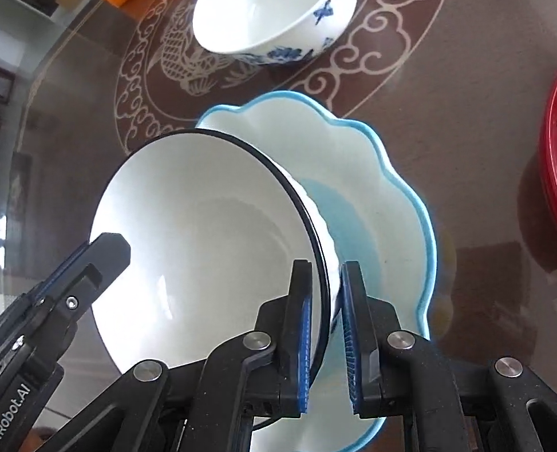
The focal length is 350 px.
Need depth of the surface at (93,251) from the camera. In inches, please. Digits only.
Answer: 5.5
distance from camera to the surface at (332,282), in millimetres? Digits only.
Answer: 105
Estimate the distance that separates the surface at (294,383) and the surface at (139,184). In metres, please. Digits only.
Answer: 0.105
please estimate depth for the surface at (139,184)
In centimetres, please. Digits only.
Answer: 14.1
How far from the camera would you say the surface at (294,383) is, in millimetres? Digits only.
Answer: 72
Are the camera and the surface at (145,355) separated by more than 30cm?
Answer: No
